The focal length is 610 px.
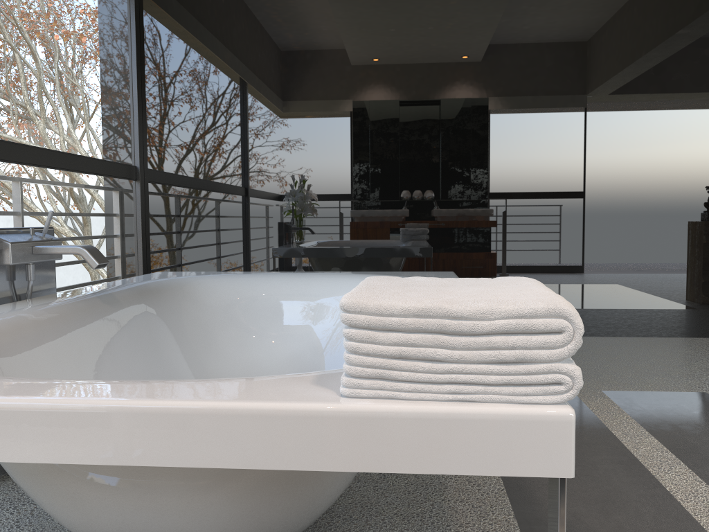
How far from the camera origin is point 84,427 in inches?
30.8

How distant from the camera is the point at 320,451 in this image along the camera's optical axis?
2.49 ft

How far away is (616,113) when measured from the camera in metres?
3.69

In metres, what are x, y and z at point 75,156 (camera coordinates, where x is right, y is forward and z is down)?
(-1.45, 3.18, -0.54)

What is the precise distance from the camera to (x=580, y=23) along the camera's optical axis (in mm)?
3671

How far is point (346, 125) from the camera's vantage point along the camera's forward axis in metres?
3.83

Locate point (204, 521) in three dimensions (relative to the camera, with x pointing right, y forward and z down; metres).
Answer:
(-0.26, 1.06, 0.45)

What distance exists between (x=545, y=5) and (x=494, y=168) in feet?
3.31

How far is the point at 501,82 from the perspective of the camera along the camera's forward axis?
12.2ft

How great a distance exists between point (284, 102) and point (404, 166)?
85cm

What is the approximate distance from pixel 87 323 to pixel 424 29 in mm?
2803

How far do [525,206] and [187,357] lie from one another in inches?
92.0

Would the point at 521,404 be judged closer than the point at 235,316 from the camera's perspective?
Yes

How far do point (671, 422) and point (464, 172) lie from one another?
2.00 m

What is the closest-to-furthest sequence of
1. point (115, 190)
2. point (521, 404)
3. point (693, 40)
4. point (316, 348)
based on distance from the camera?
point (521, 404) < point (316, 348) < point (693, 40) < point (115, 190)

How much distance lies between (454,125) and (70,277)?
9.83 ft

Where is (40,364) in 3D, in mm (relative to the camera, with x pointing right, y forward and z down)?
(-781, 1527, 259)

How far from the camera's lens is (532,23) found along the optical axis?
12.1ft

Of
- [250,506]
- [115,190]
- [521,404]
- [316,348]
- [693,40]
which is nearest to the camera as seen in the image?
[521,404]

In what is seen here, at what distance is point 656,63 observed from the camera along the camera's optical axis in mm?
3648

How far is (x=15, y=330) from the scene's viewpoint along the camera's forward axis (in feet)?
4.88

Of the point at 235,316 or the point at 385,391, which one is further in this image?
the point at 235,316

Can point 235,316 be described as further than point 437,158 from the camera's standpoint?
No
